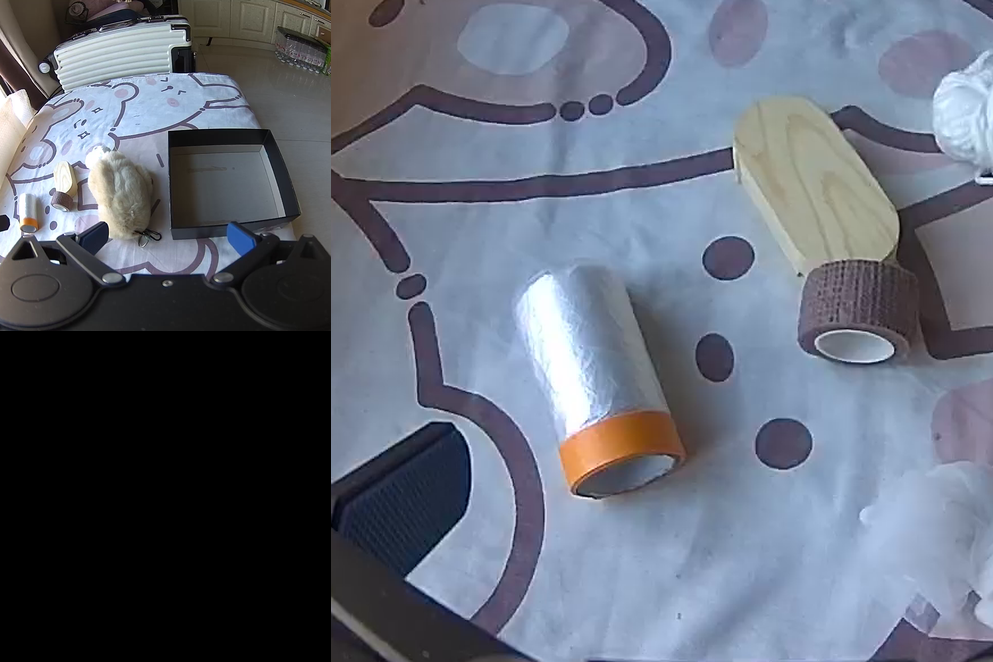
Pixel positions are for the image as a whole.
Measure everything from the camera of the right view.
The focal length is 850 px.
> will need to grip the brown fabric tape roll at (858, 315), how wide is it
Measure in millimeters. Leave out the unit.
43
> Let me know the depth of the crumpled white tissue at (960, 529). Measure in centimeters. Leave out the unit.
26.2
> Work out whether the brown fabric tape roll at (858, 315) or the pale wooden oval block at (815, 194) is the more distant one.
pale wooden oval block
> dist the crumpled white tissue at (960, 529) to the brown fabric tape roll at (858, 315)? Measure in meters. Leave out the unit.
0.082
